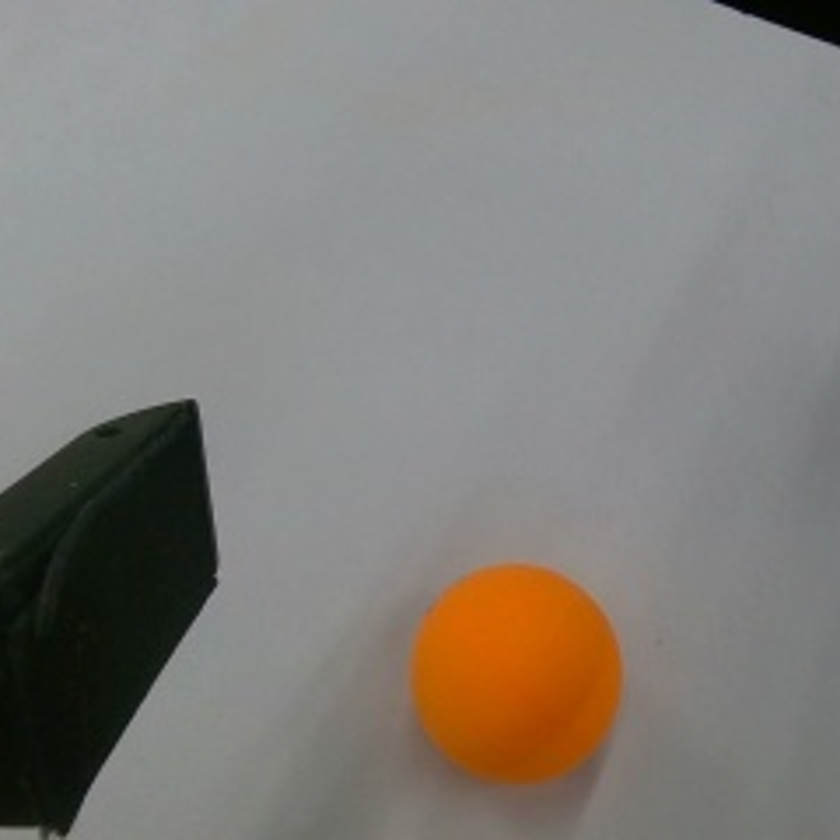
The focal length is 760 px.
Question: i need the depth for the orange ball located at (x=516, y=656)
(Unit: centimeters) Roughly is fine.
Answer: That's 13 cm.

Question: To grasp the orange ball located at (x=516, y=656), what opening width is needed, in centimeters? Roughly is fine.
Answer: I'd say 4 cm.

